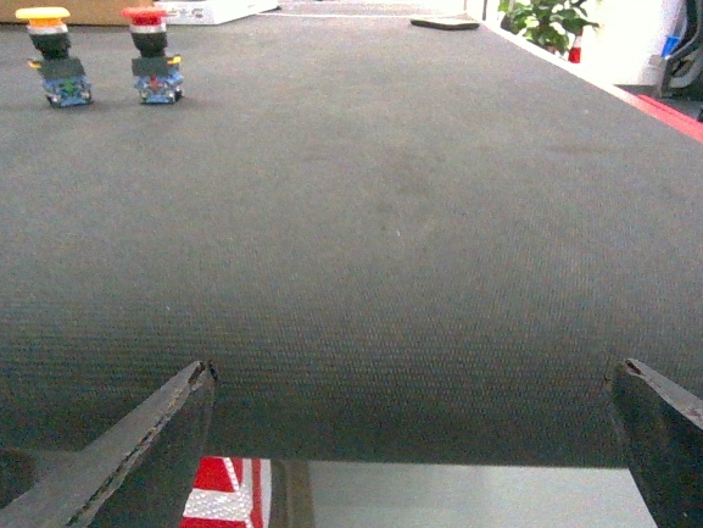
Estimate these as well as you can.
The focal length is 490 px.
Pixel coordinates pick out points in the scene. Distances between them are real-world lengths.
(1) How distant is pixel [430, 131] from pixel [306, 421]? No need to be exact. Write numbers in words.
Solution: Ten inches.
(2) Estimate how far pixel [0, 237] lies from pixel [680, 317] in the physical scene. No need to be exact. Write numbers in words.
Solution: Twelve inches.
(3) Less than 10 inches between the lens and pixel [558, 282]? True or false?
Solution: True.
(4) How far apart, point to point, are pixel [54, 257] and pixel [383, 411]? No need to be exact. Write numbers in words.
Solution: Six inches.
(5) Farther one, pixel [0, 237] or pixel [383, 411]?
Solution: Pixel [0, 237].
